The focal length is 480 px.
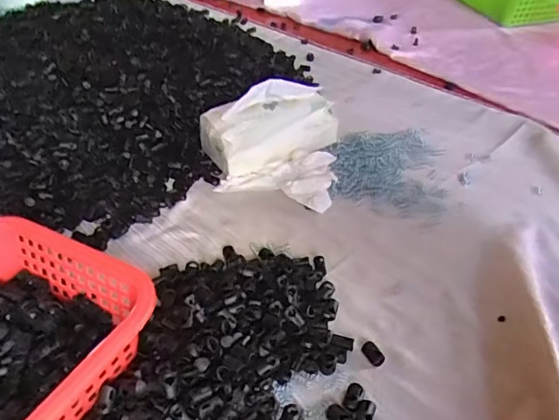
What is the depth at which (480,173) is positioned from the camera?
0.606m

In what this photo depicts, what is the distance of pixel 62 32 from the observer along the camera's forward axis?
837 millimetres

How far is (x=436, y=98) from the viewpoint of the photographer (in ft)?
2.520

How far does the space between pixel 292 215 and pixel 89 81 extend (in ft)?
1.085

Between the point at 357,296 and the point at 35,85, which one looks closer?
the point at 357,296

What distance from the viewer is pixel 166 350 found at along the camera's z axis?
1.264ft

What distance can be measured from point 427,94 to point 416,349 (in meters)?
0.492

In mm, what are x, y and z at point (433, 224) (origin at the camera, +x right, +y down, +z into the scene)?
(171, 16, 531)

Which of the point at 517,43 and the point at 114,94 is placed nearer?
the point at 114,94

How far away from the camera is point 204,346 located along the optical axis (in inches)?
15.11

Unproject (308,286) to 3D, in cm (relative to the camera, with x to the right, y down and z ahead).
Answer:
(2.7, 7.1, 44.8)

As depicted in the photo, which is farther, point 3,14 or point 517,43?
point 3,14

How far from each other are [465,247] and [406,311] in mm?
113

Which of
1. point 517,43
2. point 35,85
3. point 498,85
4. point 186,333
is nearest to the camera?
point 186,333

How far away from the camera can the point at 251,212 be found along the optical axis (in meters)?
0.542

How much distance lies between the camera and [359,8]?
103.6 centimetres

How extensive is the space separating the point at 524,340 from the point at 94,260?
37.4 cm

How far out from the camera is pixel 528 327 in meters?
0.425

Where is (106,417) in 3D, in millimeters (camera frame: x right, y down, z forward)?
(-126, 150, 348)

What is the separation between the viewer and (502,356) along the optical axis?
0.406 metres

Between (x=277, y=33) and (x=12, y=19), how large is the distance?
597 mm

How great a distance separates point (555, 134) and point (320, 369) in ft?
1.632

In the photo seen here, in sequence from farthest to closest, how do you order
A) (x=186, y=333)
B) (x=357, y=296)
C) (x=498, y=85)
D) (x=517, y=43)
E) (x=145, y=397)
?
(x=517, y=43) > (x=498, y=85) > (x=357, y=296) > (x=186, y=333) > (x=145, y=397)
